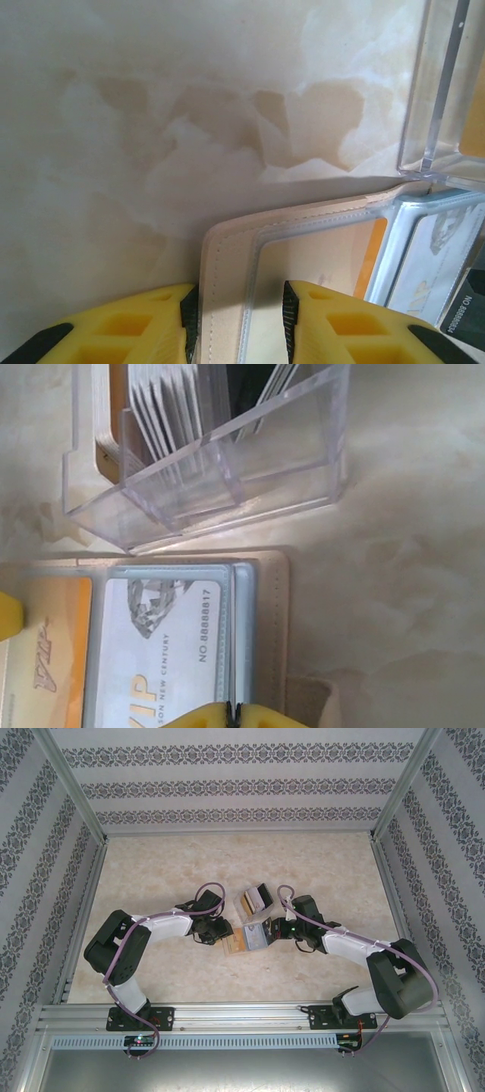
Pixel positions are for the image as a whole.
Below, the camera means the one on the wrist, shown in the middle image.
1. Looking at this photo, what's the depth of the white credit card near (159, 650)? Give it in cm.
The depth is 15.4 cm.
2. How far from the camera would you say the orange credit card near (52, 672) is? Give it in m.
I'd estimate 0.187 m.
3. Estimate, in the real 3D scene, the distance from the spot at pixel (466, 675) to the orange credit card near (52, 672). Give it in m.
About 0.167 m, straight-line.
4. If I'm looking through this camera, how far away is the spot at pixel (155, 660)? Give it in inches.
6.1 in or so.
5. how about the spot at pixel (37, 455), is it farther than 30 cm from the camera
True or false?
false
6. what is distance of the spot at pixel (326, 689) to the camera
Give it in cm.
About 13.0 cm.
